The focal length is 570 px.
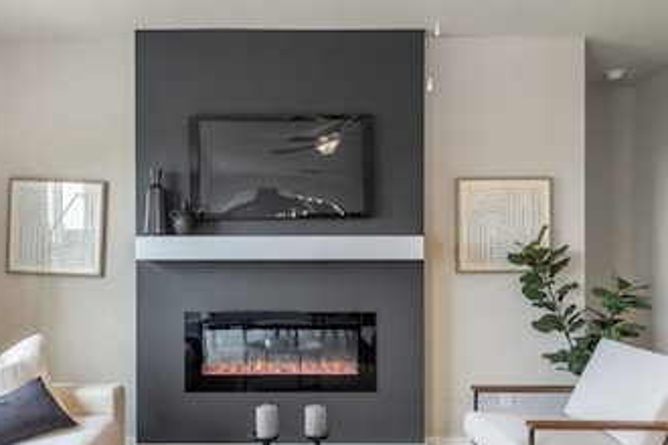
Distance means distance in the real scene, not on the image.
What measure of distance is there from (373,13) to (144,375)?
269cm

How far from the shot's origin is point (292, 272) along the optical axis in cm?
373

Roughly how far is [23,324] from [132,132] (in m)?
1.53

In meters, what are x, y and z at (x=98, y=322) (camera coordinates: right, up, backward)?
(-1.63, -0.69, -3.75)

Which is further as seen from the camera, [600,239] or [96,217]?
[600,239]

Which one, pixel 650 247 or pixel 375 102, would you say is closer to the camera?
pixel 375 102

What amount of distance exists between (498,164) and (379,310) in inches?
51.4

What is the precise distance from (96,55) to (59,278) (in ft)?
5.08

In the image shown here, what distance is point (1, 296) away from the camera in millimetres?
3705

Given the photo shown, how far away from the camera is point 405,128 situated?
153 inches

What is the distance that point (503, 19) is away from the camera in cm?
382

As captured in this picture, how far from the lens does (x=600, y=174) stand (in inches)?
209

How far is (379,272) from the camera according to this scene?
379 centimetres

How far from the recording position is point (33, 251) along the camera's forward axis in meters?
3.73

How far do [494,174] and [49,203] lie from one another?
3051 mm

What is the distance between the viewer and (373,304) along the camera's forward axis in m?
3.77

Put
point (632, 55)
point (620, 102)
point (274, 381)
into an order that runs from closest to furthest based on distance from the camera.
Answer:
1. point (274, 381)
2. point (632, 55)
3. point (620, 102)

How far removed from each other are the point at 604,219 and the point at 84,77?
439cm

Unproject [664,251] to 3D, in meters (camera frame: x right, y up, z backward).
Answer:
(2.60, -0.26, -4.82)

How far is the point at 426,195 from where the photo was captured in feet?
13.1

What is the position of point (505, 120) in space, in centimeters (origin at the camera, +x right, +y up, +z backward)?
(114, 68, -411)

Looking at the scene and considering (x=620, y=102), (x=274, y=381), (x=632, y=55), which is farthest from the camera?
(x=620, y=102)

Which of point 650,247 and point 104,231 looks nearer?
point 104,231
